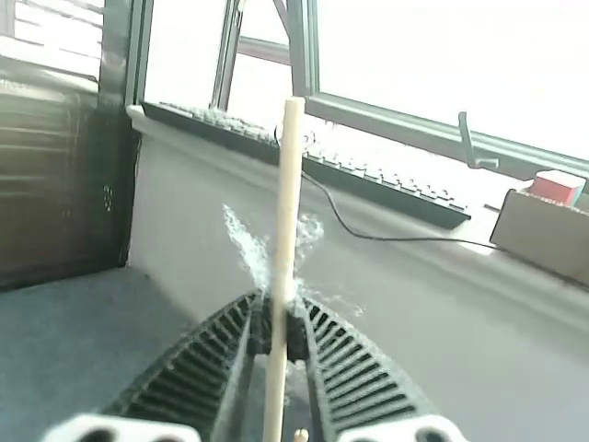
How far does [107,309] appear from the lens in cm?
62.3

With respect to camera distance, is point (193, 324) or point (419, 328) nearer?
point (419, 328)

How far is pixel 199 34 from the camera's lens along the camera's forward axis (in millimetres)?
633

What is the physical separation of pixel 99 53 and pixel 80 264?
324 mm

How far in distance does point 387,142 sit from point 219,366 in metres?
0.703

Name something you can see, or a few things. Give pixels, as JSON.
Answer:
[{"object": "held chopstick", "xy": [292, 183]}]

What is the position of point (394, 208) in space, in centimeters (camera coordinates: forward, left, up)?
(39.0, -8.4, 1.2)

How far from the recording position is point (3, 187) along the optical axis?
54.5 cm

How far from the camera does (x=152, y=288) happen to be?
0.703 m

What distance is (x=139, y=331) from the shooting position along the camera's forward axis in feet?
1.952

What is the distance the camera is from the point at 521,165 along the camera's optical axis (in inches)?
24.68

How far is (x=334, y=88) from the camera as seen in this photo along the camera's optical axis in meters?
0.806

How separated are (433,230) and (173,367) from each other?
12.19 inches

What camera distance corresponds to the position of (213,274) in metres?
0.607

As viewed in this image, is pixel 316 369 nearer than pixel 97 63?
Yes

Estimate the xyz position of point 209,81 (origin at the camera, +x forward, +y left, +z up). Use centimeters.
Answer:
(68.1, 15.7, 22.9)

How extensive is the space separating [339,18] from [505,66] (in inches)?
11.95
